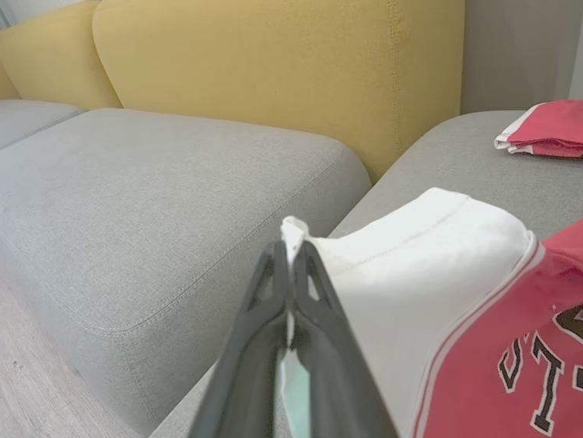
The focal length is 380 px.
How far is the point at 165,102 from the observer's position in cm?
114.7

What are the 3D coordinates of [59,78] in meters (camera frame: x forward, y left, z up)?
(1.530, 0.961, 0.584)

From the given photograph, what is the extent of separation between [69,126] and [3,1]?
191.7cm

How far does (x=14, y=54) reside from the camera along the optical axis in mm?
1765

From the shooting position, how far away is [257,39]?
0.769 metres

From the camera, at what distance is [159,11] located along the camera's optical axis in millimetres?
946

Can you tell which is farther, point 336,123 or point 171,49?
point 171,49

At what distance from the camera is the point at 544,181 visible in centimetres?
41.6

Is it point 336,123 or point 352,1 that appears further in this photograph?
point 336,123

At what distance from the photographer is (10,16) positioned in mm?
2321

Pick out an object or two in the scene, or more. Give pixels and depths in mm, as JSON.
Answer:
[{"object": "yellow backrest", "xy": [288, 43], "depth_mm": 727}]

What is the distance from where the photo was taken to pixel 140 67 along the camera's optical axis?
1.127 metres

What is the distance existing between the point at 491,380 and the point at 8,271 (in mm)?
855

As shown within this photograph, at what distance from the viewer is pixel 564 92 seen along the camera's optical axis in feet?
2.804

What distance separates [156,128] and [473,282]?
906mm

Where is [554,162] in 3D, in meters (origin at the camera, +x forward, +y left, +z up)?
(0.442, -0.311, 0.067)

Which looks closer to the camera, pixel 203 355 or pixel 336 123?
pixel 203 355

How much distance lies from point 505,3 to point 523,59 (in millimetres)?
116
